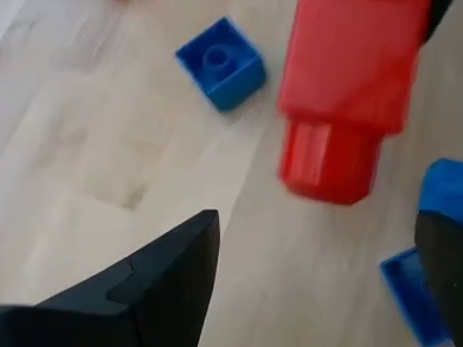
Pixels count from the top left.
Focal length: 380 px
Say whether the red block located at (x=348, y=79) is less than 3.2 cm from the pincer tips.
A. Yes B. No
B. No

